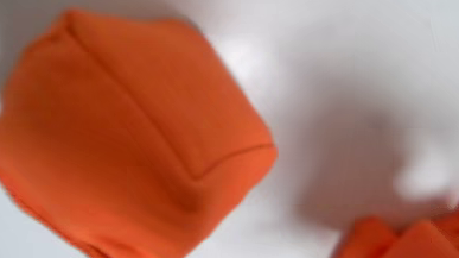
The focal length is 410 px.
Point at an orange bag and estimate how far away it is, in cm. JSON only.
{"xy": [127, 139], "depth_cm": 9.7}
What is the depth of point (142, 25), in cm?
12.2
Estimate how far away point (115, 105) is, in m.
0.10
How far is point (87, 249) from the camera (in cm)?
11.0
